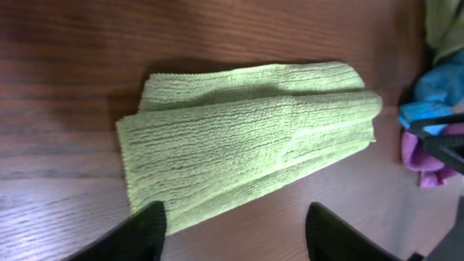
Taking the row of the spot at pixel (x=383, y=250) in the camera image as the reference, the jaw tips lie above it.
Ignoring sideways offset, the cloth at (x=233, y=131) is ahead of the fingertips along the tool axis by 0.094 metres.
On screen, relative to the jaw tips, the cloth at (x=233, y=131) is higher.
